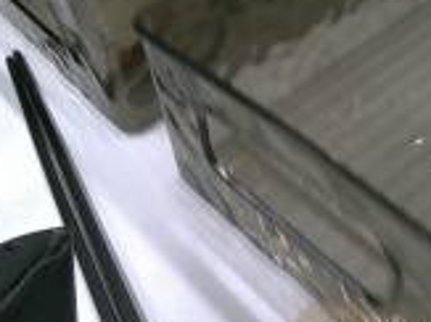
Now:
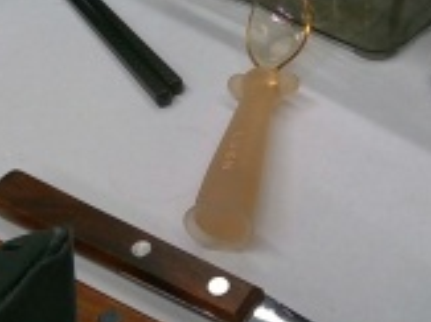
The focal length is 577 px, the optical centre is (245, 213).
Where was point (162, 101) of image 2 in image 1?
out of view
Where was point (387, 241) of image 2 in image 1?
out of view
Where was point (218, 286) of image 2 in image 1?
out of view
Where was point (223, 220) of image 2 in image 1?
out of view
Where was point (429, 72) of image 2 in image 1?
out of view
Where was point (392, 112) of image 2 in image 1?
out of view
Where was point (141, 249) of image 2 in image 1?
out of view
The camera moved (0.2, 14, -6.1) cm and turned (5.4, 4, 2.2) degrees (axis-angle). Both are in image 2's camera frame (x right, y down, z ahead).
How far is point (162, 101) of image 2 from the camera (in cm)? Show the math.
Same point in image 1: out of view, so can't triangulate
Estimated depth ≈ 22.3 cm
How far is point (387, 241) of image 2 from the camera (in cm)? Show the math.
Same point in image 1: out of view, so can't triangulate
Estimated depth ≈ 17.3 cm
